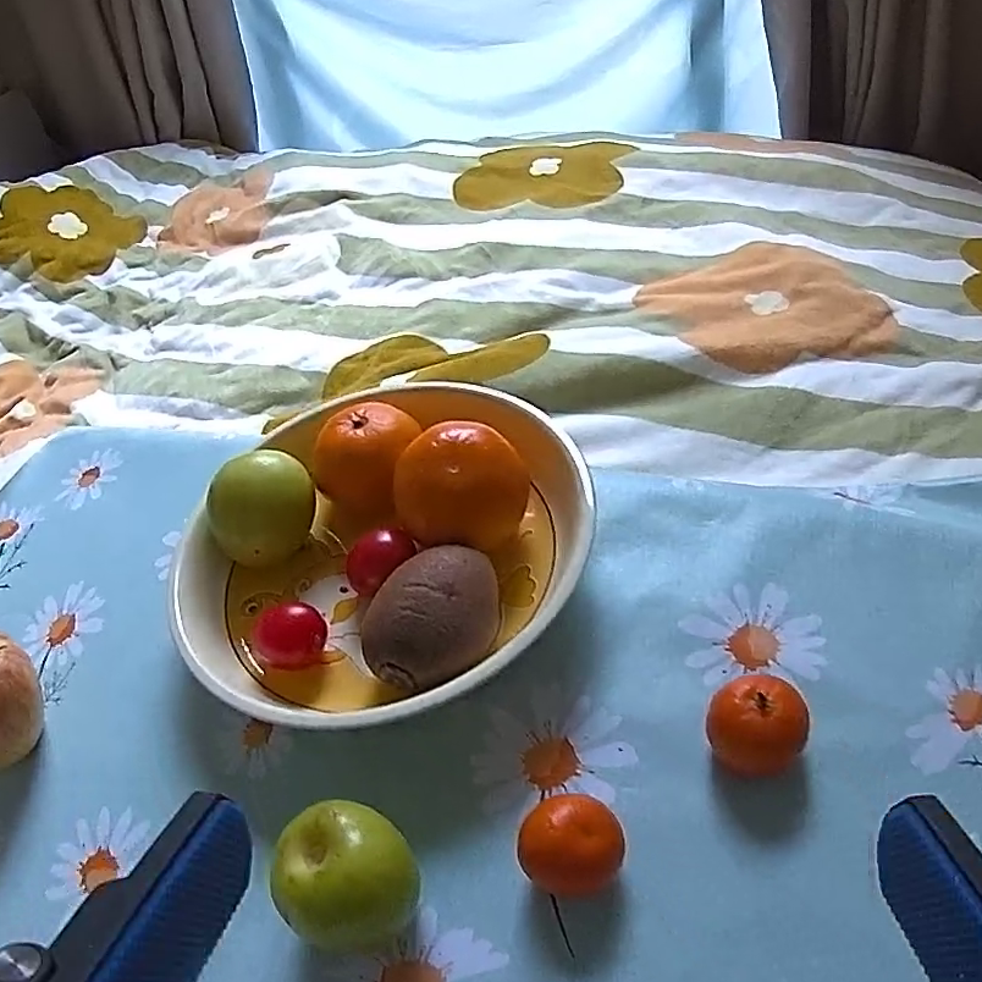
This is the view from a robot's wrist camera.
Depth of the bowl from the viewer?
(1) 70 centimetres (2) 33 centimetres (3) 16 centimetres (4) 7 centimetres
(2) 33 centimetres
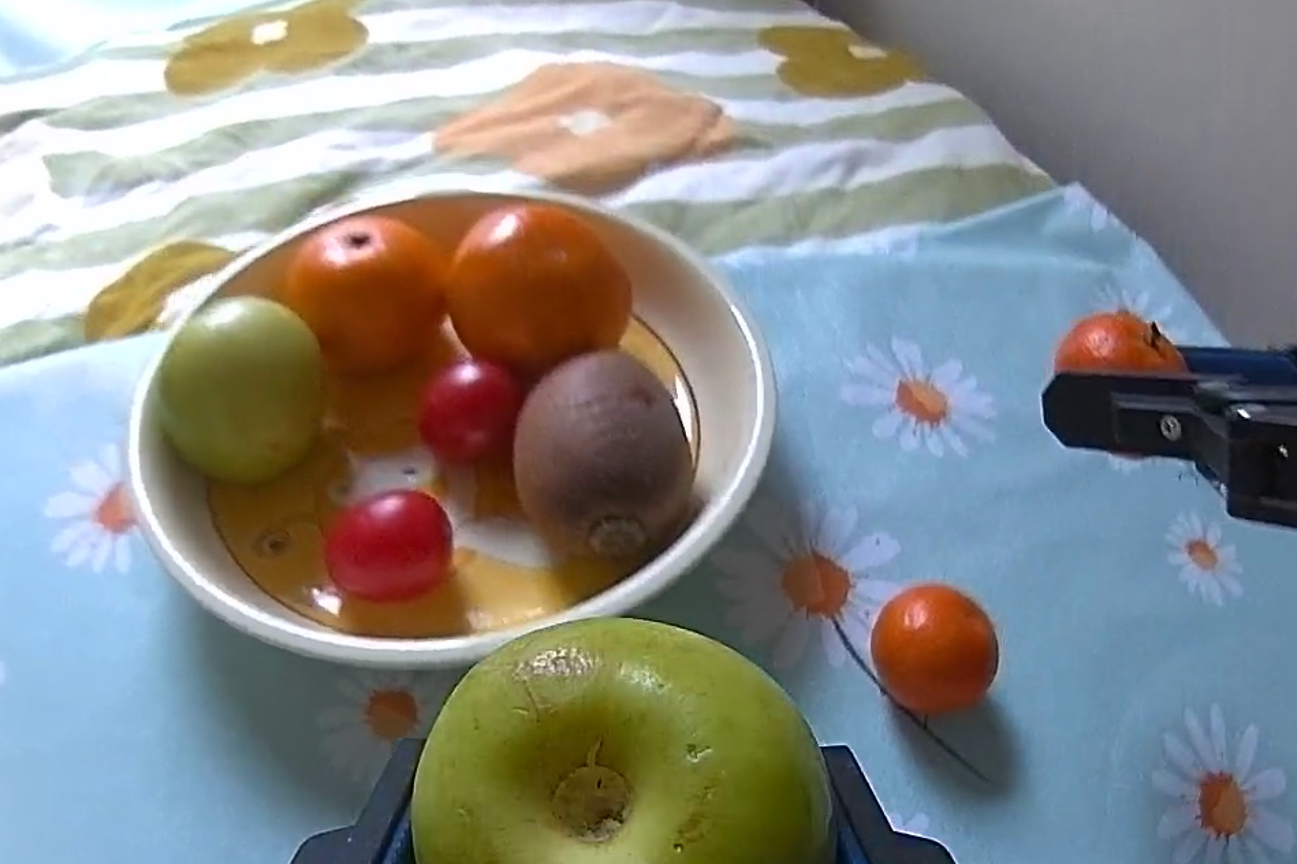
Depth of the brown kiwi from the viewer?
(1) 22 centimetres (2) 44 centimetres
(1) 22 centimetres
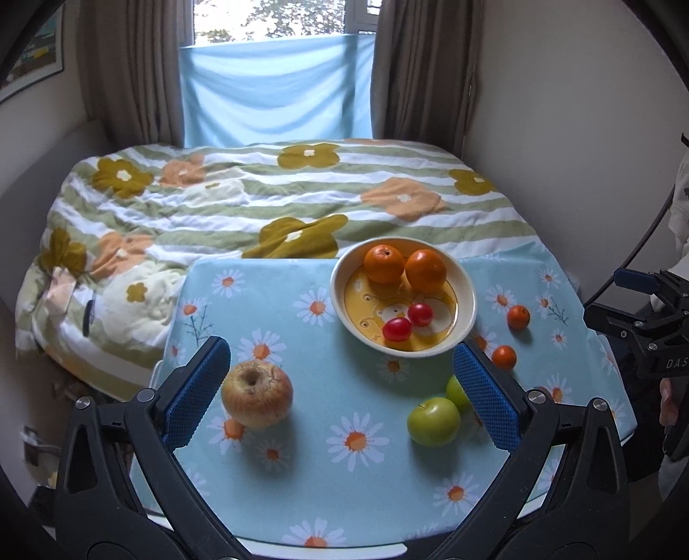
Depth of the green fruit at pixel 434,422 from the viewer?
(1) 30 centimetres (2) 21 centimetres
(2) 21 centimetres
